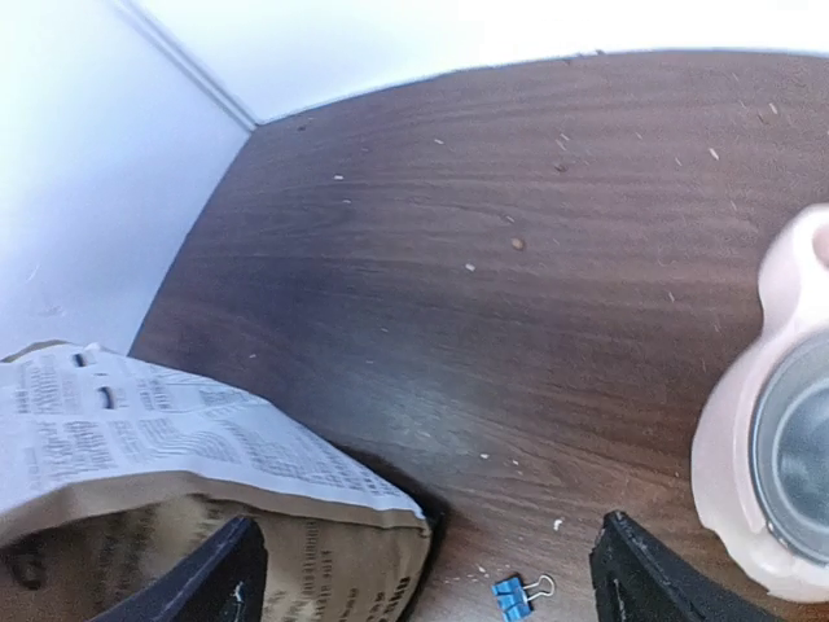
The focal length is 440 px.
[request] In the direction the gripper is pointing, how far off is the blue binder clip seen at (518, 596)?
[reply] Roughly 0.067 m.
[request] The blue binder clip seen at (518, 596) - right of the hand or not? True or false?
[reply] True
